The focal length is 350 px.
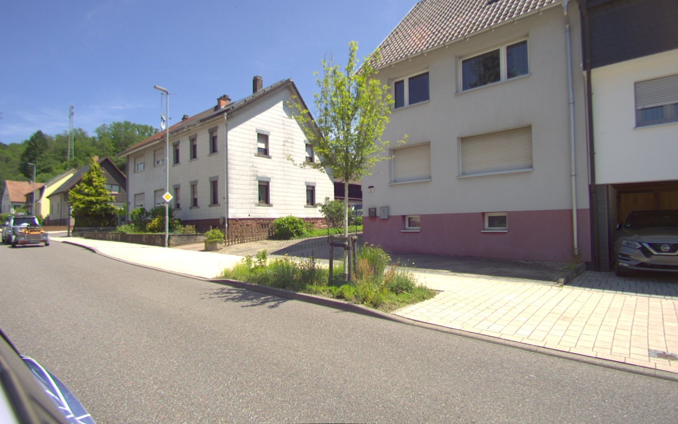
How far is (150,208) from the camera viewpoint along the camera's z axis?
2783 cm

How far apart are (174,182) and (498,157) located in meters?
21.7

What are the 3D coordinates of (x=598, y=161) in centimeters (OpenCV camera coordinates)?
(690, -126, 919)

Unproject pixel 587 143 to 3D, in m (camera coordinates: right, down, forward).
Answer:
(6.71, -1.72, 9.31)

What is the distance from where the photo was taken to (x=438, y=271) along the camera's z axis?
29.6ft

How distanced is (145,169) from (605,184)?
29.6m

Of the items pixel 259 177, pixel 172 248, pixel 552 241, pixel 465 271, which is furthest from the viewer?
pixel 259 177

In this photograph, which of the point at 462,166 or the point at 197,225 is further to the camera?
the point at 197,225

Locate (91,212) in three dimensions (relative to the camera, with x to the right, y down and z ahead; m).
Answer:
(-21.66, 0.18, 31.51)

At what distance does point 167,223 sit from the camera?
21860mm

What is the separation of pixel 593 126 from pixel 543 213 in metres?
2.50

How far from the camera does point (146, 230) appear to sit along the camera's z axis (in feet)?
77.1

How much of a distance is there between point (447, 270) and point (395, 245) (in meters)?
3.88

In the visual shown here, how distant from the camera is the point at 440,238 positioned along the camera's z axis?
11948mm

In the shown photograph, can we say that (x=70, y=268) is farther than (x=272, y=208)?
No

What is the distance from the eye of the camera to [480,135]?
11365mm

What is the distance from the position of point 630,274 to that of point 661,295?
2063 mm

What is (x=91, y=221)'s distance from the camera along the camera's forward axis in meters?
31.9

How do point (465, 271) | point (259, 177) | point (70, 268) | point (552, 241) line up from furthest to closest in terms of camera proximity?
point (259, 177), point (70, 268), point (552, 241), point (465, 271)

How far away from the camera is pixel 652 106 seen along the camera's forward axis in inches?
348

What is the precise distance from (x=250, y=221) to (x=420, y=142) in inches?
496

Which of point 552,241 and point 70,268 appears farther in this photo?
point 70,268

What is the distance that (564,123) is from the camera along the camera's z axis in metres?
9.68
